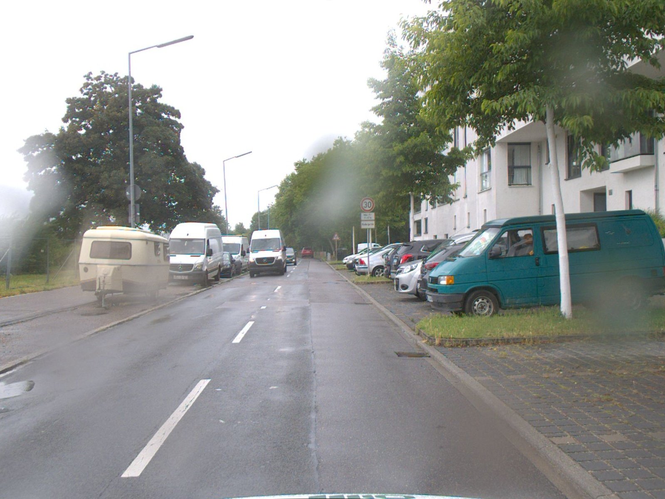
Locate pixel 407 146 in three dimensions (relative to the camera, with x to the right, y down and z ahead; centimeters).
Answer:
(311, -406, 2770)

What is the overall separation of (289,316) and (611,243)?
663 cm

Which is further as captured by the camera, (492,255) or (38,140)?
(38,140)

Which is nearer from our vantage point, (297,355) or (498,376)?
(498,376)

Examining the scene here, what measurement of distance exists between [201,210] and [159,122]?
11.2 m

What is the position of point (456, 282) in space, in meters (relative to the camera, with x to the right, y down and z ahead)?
(2.38, 0.59, 12.86)

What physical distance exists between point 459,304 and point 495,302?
0.70 meters

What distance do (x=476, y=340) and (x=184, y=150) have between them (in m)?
54.8

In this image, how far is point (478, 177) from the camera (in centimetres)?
4006

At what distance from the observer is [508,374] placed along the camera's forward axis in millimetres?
7721

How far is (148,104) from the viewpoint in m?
62.9

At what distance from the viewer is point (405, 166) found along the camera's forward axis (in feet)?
87.8

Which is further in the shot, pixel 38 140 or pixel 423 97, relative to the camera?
pixel 38 140

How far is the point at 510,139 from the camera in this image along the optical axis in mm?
36255

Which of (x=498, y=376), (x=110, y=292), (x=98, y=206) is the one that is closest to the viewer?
(x=498, y=376)

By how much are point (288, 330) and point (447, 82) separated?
16.4 feet

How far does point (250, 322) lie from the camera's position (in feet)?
44.2

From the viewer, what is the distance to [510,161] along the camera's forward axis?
4015 cm

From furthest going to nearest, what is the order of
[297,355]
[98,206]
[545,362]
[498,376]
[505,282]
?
[98,206] > [505,282] > [297,355] > [545,362] > [498,376]

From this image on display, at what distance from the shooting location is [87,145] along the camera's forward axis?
6020 centimetres

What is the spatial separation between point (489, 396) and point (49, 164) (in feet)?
195

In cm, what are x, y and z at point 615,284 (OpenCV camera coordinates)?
(553, 65, 1315)

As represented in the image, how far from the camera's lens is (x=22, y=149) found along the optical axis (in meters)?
62.3
